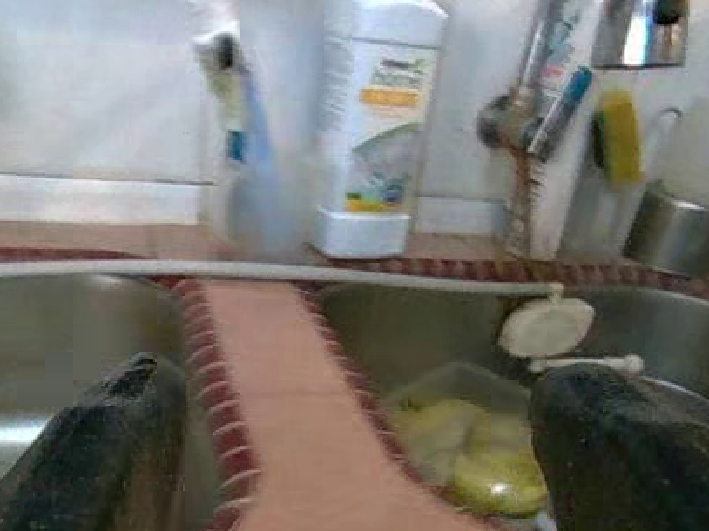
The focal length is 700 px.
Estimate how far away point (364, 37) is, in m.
0.49
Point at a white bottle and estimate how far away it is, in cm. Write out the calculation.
Position in the image: (387, 25)
Edge pixels: (324, 90), (427, 108)
Span in the image = √((427 − 324)² + (108 − 90)²) = 105 px
Physical span ≈ 7.9 cm
Distance = focal length × physical span ÷ span in the image = 700 × 7.9 ÷ 105 = 52.7 cm
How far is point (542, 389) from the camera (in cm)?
10.1
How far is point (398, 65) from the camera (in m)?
0.50
